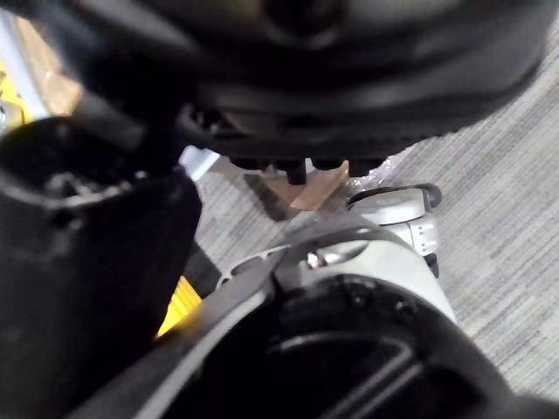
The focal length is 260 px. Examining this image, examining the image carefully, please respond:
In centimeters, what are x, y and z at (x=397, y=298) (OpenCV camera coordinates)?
(3.5, 2.6, 8.3)

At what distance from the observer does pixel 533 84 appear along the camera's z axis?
487mm

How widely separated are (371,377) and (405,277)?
0.049m

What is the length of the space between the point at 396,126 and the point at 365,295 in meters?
0.051

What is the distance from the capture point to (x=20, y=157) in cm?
4.1

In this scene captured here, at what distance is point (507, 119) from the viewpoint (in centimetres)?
50.6

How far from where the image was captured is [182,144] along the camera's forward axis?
6.2 cm

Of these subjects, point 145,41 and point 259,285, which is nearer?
point 145,41

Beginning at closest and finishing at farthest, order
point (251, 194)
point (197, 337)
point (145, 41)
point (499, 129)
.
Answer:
point (145, 41) → point (197, 337) → point (499, 129) → point (251, 194)

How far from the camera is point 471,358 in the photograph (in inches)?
3.17

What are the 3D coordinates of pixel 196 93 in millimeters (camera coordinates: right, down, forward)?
(-17, -23, 51)

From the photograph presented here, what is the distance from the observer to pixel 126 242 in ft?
0.160

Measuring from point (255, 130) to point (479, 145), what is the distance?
0.620 metres

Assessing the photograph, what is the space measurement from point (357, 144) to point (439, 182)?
1.872 ft

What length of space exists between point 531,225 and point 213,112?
0.671 meters

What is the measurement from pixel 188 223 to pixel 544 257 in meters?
0.692

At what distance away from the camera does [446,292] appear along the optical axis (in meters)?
0.562

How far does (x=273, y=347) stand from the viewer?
7.2cm

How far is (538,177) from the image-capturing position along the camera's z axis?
0.498 meters

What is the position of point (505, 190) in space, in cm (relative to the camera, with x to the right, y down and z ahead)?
(43.3, -4.8, 51.6)

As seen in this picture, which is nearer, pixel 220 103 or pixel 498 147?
pixel 220 103

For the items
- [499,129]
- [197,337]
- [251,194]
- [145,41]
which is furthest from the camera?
[251,194]

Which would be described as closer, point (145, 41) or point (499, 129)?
point (145, 41)
